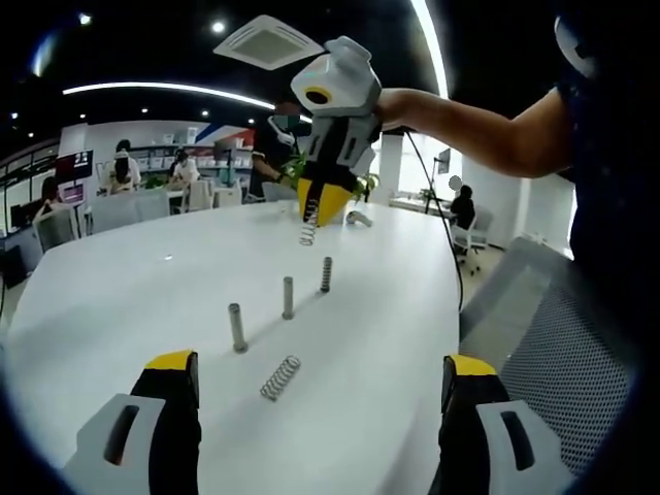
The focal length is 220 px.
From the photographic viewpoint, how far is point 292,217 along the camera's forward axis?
0.990m

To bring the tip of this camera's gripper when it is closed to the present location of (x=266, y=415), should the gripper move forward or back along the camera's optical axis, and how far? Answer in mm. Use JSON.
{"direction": "forward", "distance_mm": 28}

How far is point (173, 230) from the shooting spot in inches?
25.64

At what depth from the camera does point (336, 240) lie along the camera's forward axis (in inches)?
26.63

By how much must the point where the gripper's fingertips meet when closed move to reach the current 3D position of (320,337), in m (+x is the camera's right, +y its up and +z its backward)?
(-0.011, -0.039, -0.136)

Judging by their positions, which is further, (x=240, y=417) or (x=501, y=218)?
(x=501, y=218)

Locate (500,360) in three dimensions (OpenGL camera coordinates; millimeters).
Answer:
(222, -132, -189)

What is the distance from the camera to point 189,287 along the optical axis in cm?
32.0

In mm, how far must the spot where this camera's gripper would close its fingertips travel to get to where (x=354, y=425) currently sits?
87

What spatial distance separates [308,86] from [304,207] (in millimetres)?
133

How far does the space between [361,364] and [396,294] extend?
0.187 meters

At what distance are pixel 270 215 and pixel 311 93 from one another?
2.890 feet

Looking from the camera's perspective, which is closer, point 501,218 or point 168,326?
point 168,326

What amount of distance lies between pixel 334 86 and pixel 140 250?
0.624 m

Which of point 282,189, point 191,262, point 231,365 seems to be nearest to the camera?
point 231,365

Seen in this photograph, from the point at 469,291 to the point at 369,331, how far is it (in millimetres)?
2506

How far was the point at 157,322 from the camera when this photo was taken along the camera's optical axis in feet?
0.723

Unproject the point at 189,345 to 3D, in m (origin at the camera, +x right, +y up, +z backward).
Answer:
(-0.158, -0.102, -0.200)

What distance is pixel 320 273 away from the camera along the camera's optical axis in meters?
0.429

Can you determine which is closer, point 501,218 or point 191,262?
point 191,262

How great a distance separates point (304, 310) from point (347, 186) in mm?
182

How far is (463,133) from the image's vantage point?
0.231 m

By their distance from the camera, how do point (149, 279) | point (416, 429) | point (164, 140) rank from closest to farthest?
point (416, 429), point (149, 279), point (164, 140)

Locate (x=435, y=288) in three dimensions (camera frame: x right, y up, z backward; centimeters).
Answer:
(22.3, -6.4, -40.5)

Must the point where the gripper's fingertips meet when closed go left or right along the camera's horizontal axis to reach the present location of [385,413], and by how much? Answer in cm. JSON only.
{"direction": "right", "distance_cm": 4.8}

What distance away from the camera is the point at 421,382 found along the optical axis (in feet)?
0.611

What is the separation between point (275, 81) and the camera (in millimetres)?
3106
